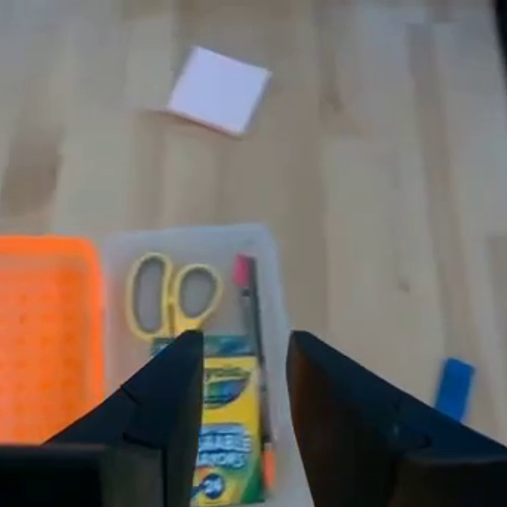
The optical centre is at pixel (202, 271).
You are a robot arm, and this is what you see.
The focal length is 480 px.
The yellow-handled scissors's position minus the fingertip position, in camera axes x right, y up, z forward, units of cm: what is it?
(-3.5, -1.5, 26.2)
